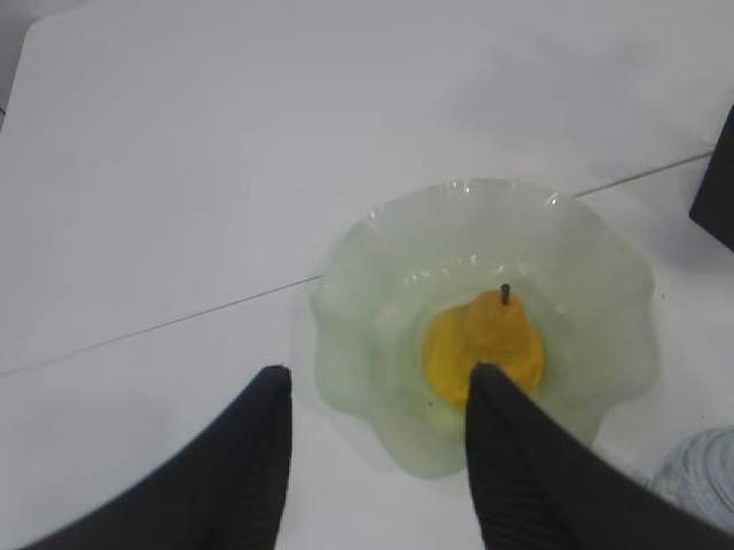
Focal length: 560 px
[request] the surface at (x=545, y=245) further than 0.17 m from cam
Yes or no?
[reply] Yes
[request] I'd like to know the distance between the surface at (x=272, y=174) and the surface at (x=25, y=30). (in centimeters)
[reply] Approx. 61.0 cm
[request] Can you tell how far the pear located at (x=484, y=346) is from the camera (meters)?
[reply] Approx. 0.325 m
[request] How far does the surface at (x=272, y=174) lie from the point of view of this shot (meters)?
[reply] Approx. 0.562 m
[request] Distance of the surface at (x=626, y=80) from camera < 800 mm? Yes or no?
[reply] Yes
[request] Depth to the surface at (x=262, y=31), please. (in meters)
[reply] Approx. 0.727 m
